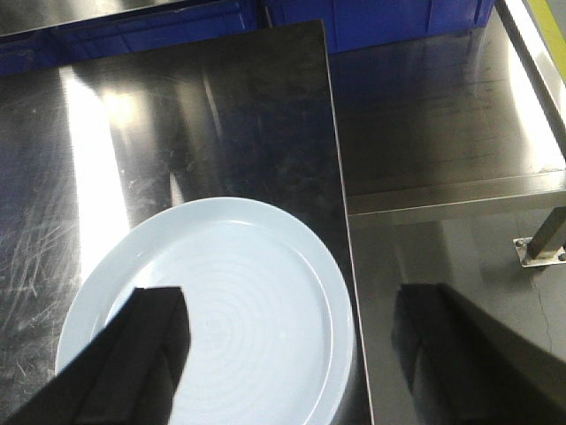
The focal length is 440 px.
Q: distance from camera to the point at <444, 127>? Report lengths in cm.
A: 82.1 cm.
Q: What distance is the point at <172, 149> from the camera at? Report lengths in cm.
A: 36.9 cm.
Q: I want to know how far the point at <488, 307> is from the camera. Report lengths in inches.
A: 39.7 in.
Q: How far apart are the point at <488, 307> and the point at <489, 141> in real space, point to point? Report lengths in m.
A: 0.427 m.
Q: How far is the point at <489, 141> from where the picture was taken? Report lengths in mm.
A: 785 mm.
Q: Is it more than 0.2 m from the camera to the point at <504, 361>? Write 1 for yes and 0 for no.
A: 0
